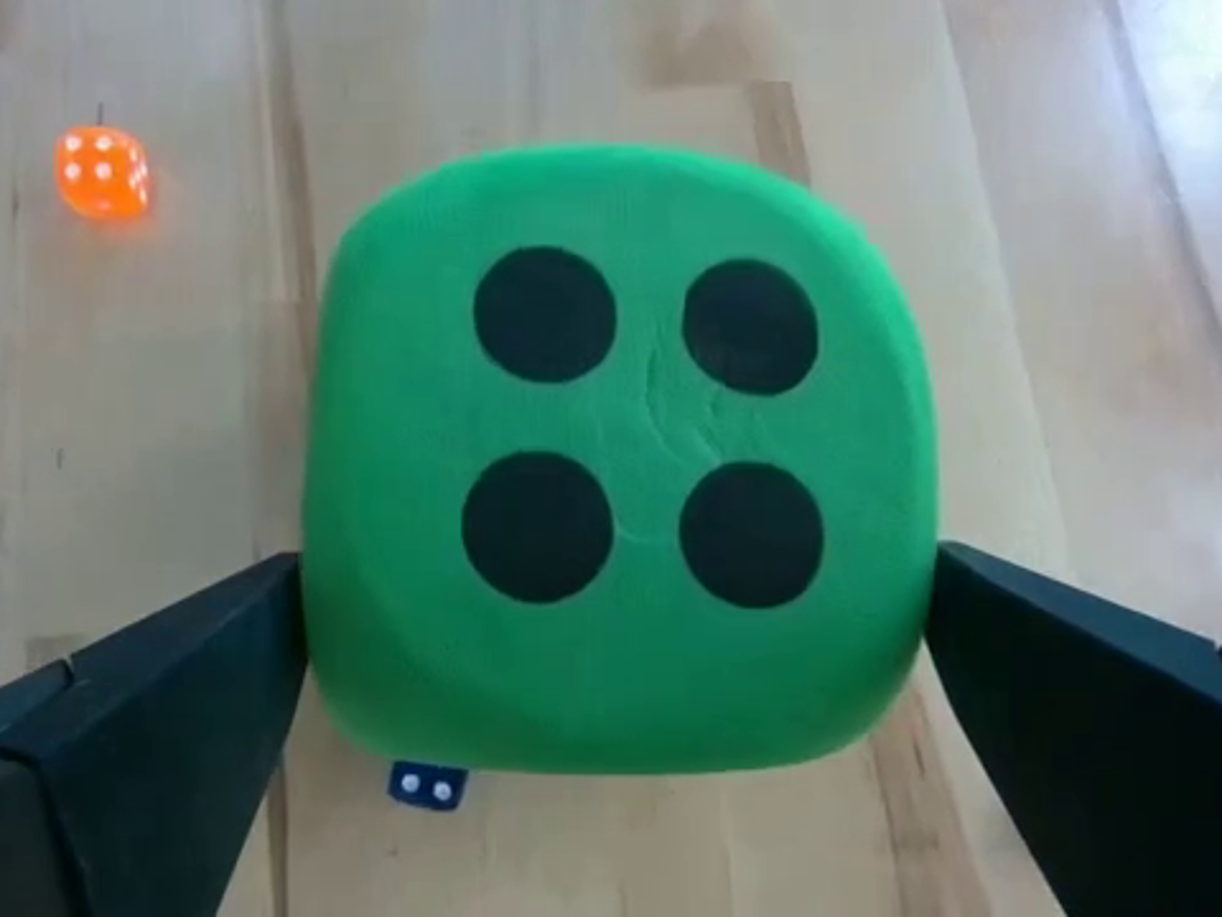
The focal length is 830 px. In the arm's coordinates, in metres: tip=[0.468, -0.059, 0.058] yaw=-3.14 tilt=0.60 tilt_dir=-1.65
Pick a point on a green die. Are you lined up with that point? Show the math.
Green die: pixel (619, 526)
Going straight down, the gripper lands at: (639, 592)
Offset right in the picture ≈ -0.004 m
Offset up in the picture ≈ 0.006 m
Picture right, in the arm's axes = (cos(yaw), sin(yaw)) = (cos(-3.14), sin(-3.14)) = (-1.000, -0.002)
Picture up, in the arm's axes = (-sin(yaw), cos(yaw)) = (0.002, -1.000)
Move = offset right · picture right + offset up · picture up = -0.004 · (-1.000, -0.002) + 0.006 · (0.002, -1.000) = (0.004, -0.006) m
Goal = tip + move = (0.468, -0.059) + (0.004, -0.006) = (0.472, -0.065) m
Distance to move = √(0.004² + (-0.006)²) = 0.007 m
Lined up (within 0.02 m)? 0.007 < 0.02, so yes
